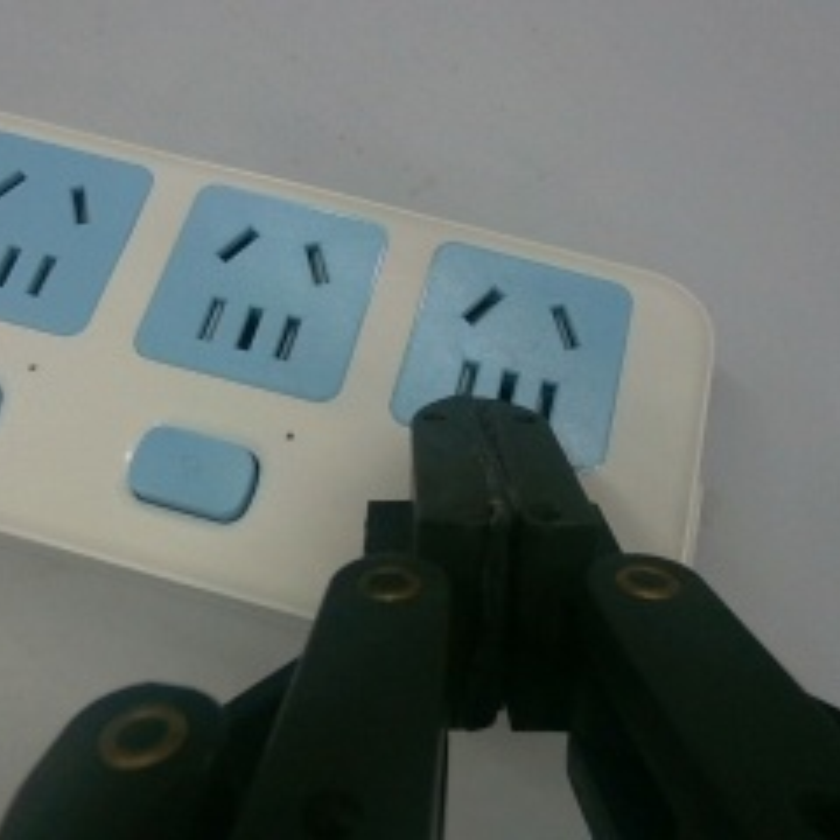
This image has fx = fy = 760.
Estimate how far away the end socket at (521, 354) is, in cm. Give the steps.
Real size ≈ 3.4 cm
Opposite edges: (414, 327), (621, 380)
Size in the image = sqrt((621 - 414)^2 + (380 - 327)^2) = 214 px
Depth = focal length * real size / size in the image = 760 * 3.4 / 214 = 12.1 cm
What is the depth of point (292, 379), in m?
0.119
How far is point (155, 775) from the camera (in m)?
0.053
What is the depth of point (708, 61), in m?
0.184
